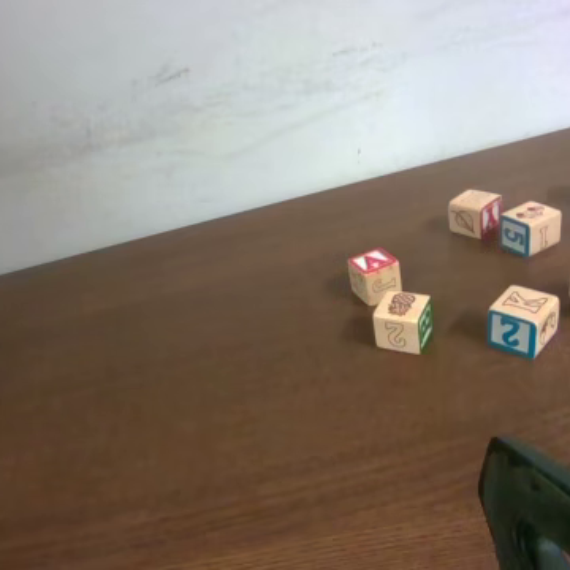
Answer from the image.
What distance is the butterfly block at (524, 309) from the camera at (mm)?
313 mm.

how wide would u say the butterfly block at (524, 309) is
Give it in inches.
1.7 in.

